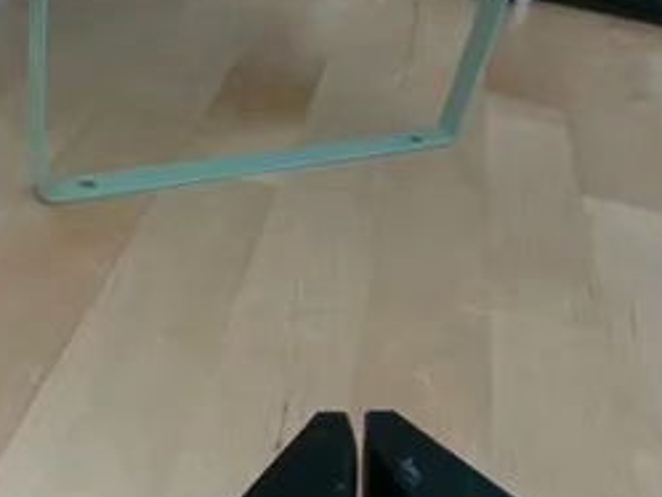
Camera-to-point (120, 413) range?

Approximately 26 centimetres.

What's farther from the viewpoint: point (485, 118) or point (142, 216)?

Point (485, 118) sits farther back.

What's the camera depth reading for point (110, 251)?

Looks like 32 centimetres.

Is point (174, 200) less than 70 centimetres from the camera? Reply YES or NO.

YES

Give the depth of point (336, 312) relative to the camera.

About 32 centimetres from the camera.

How far is point (155, 237) from where the picture was taken?

That's 33 centimetres.

need distance point (142, 216) to point (174, 200)

It comes to 2 centimetres.

